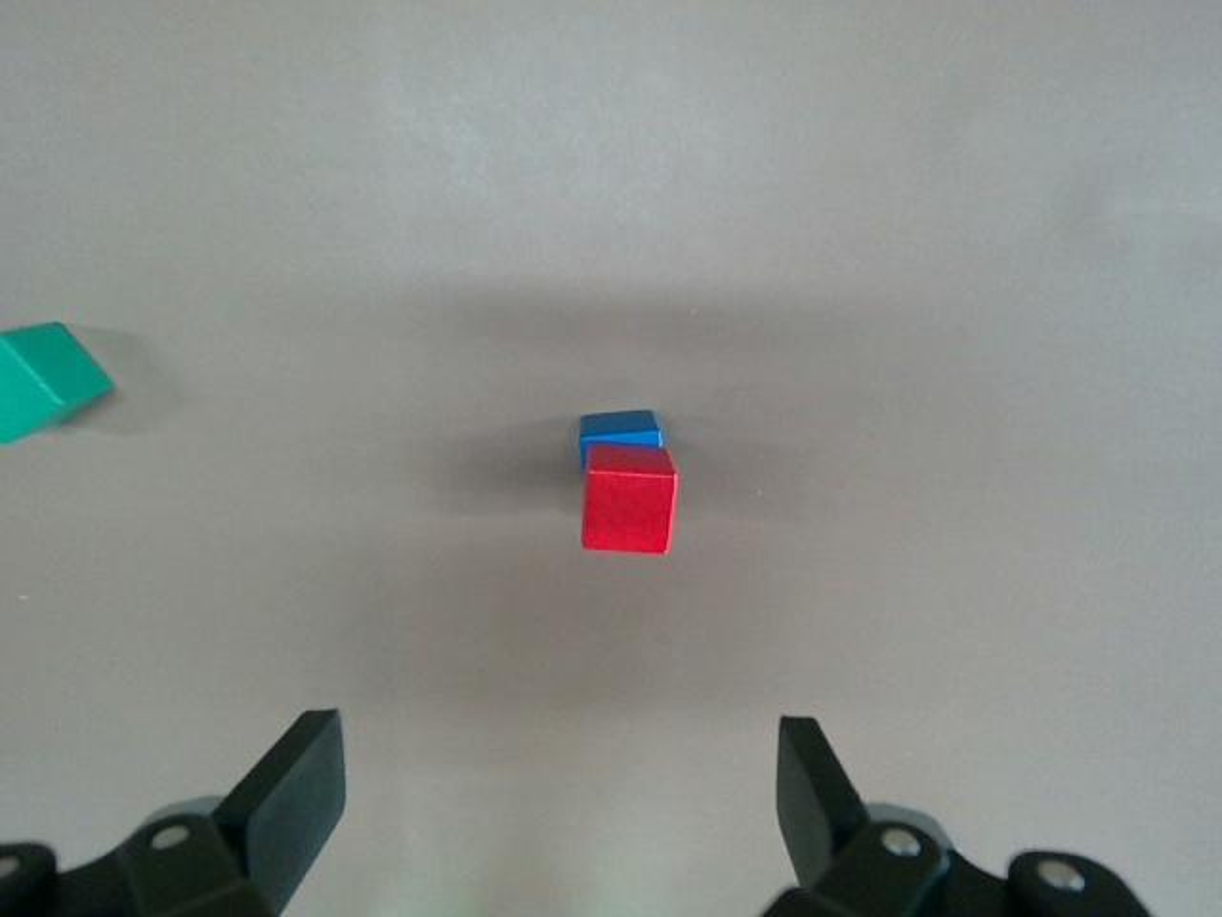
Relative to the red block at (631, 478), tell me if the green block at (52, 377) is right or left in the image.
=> left
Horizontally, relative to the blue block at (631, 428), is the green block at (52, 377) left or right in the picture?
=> left
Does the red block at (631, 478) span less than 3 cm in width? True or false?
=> false
